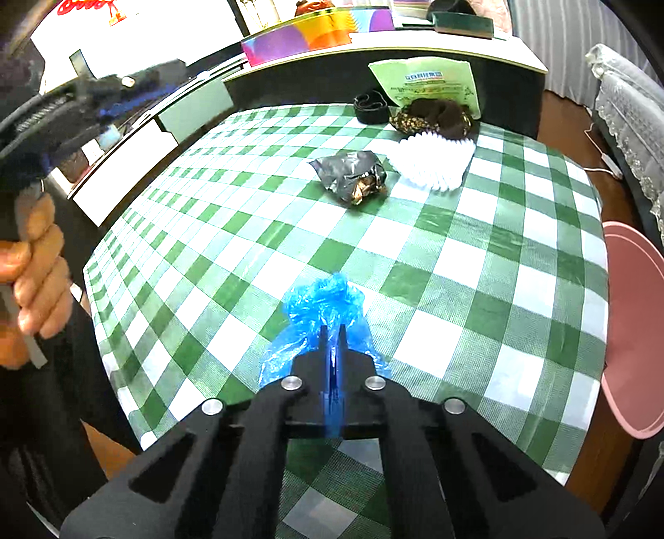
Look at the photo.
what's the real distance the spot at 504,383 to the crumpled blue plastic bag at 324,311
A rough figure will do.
Around 11 cm
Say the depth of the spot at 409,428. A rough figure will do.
Around 6 cm
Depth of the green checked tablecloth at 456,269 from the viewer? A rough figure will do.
Around 15 cm
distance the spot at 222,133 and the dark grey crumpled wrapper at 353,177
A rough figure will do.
Around 39 cm
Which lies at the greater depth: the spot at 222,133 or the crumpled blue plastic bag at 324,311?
The spot at 222,133
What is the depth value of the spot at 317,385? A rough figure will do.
Around 8 cm
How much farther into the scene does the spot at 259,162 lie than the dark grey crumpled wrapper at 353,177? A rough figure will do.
Around 10 cm
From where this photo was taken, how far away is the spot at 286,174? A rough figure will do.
Around 26 cm
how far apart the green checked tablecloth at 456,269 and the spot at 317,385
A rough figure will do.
Around 12 cm
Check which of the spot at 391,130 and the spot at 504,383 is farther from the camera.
The spot at 391,130
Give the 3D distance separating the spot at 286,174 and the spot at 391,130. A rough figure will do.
Around 14 cm
